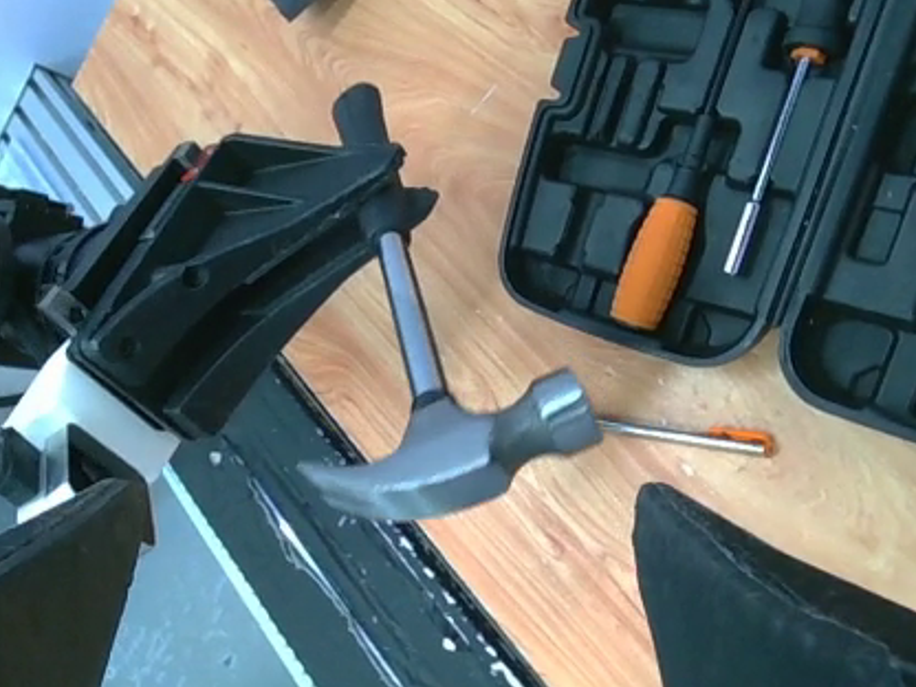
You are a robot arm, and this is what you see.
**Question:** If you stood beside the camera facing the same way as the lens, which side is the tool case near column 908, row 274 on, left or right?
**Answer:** Right.

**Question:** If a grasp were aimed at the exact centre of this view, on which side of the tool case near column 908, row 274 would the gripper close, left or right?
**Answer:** Left.

